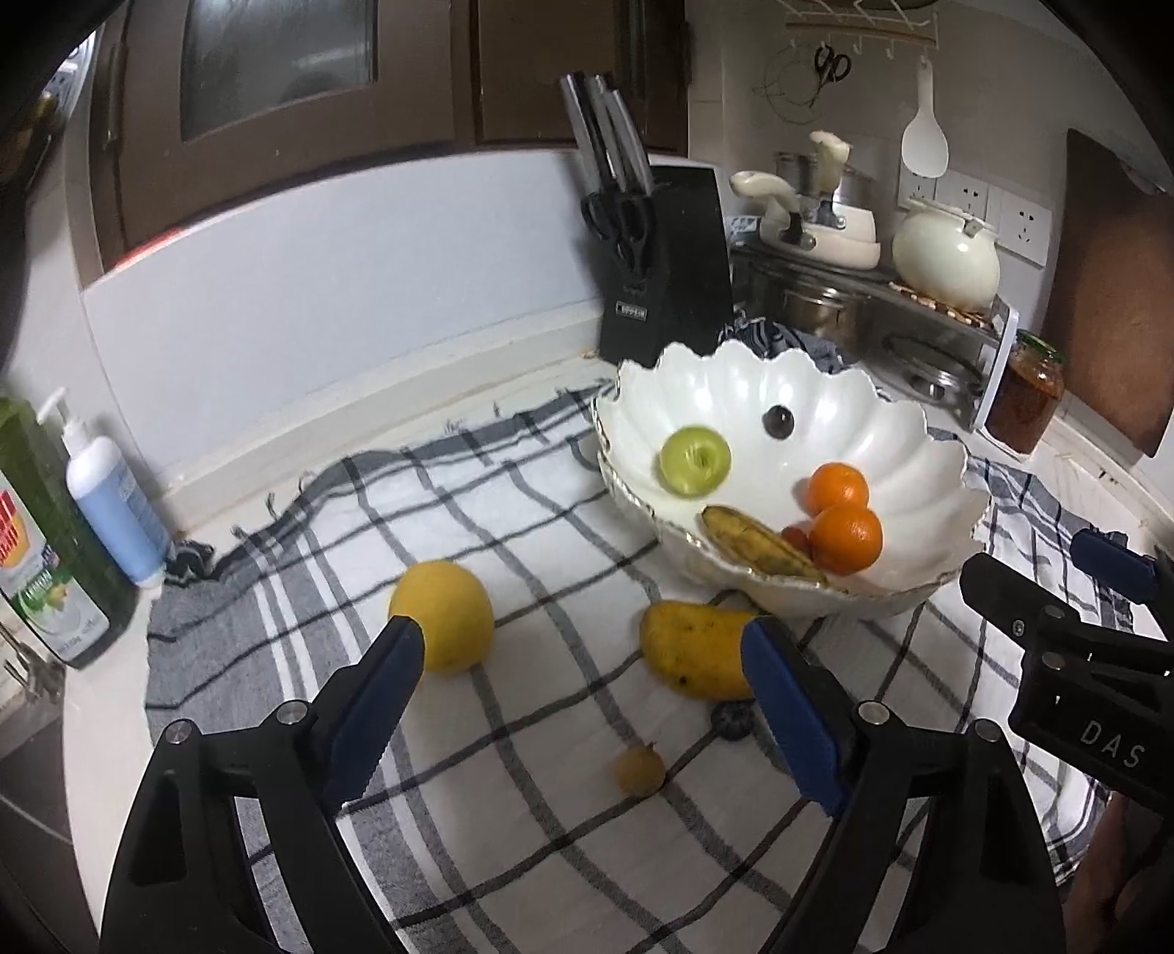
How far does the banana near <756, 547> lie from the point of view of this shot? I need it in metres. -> 0.240 m, roughly.
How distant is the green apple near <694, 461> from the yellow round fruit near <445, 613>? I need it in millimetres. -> My estimate is 181 mm.
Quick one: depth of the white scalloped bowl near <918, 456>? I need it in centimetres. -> Maybe 29.2 cm.
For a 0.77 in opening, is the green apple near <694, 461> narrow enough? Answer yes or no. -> no
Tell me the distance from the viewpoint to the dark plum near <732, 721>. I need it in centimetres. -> It's 18.4 cm away.
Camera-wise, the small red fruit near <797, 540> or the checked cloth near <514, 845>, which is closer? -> The checked cloth is the nearer one.
